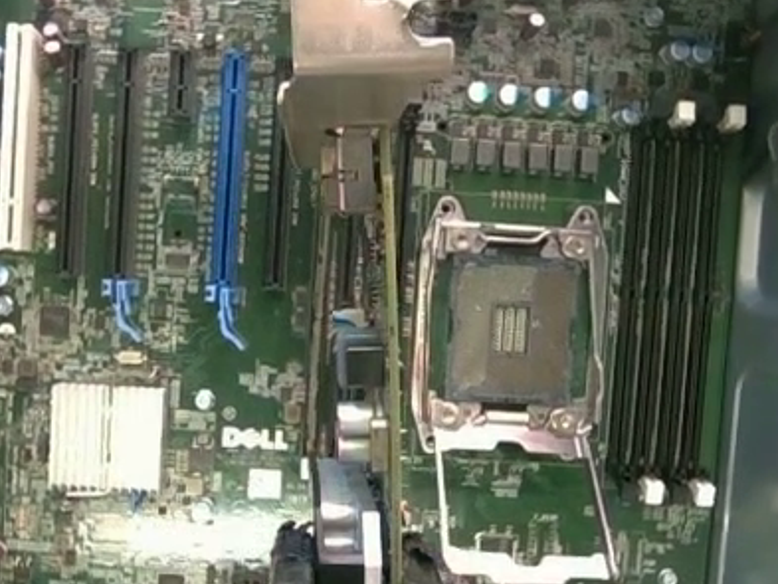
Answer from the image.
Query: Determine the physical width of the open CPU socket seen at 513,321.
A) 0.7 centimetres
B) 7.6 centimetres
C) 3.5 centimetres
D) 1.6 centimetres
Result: B
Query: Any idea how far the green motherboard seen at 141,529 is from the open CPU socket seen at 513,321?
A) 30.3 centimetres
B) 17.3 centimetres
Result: B
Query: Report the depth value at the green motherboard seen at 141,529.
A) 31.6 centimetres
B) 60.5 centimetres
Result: A
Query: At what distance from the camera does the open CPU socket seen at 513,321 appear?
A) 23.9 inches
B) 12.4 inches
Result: B
